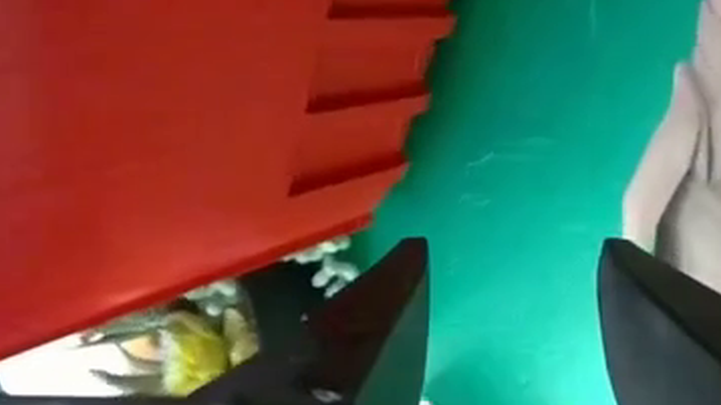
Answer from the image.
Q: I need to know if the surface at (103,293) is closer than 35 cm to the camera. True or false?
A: true
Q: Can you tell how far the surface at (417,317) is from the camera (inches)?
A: 3.6 in or so.
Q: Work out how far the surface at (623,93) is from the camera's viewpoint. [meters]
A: The surface at (623,93) sits about 0.205 m away.
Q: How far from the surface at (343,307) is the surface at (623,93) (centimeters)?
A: My estimate is 16.0 cm.
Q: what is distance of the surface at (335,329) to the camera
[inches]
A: Around 2.9 in.
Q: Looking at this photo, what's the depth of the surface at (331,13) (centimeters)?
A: 19.0 cm or so.
